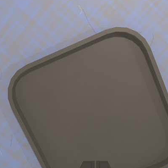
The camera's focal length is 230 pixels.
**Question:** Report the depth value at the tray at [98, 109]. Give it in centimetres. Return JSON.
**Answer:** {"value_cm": 23.8}

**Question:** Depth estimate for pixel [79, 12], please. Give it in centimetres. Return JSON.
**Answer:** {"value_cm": 22.6}

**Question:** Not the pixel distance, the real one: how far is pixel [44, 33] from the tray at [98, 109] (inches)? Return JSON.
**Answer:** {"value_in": 3.7}

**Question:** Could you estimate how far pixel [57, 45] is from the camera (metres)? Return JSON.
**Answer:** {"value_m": 0.232}

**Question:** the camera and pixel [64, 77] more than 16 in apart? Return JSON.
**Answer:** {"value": false}

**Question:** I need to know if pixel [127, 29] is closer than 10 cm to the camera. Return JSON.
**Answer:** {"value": false}

